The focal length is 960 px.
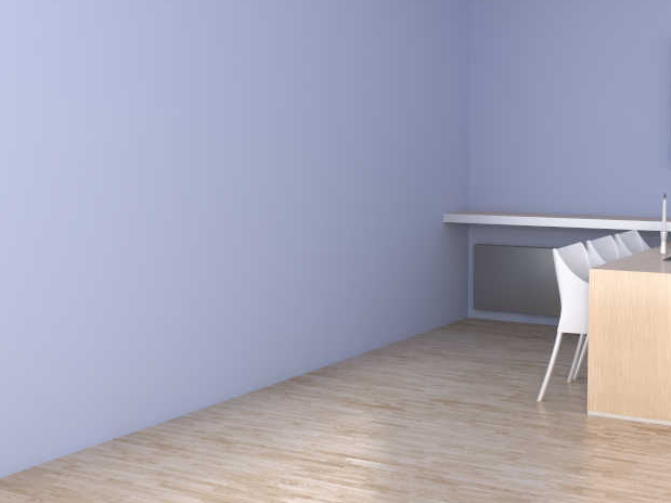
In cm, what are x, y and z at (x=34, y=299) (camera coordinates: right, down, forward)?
(-120, 19, 396)

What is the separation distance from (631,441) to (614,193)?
3.00m

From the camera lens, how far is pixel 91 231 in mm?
4197

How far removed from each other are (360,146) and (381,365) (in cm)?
137

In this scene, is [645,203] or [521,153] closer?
[645,203]

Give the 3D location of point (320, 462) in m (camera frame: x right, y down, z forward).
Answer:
(-0.06, 0.86, 4.01)

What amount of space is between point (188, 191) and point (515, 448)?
195 centimetres

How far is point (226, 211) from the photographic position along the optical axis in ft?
16.2

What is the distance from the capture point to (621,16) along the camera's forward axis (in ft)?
22.0

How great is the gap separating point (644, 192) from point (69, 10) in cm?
431

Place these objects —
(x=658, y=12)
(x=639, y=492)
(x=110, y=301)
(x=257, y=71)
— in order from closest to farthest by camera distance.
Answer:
(x=639, y=492)
(x=110, y=301)
(x=257, y=71)
(x=658, y=12)

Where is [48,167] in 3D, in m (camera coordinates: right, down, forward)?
(-1.16, -0.34, 3.98)

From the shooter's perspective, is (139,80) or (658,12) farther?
(658,12)

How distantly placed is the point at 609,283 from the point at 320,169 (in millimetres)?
1897

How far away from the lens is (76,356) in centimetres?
417

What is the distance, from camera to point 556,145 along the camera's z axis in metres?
7.05

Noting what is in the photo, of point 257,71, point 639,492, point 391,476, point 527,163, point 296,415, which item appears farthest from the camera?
point 527,163

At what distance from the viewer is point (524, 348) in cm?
631

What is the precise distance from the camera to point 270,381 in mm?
5360

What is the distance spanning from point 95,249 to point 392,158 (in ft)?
8.73

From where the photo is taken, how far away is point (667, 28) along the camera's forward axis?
6.54 meters

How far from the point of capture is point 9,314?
3.87m

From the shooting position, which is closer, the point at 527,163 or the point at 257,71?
the point at 257,71
